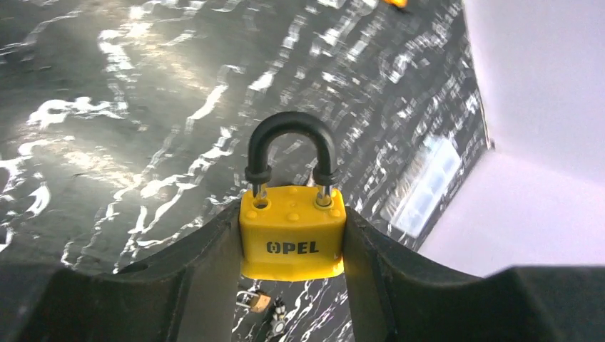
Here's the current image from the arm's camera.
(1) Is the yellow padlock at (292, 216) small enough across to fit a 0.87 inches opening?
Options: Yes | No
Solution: No
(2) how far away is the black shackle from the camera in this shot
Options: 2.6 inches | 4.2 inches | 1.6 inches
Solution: 4.2 inches
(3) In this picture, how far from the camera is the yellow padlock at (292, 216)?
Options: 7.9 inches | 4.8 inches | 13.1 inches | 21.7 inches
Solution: 4.8 inches
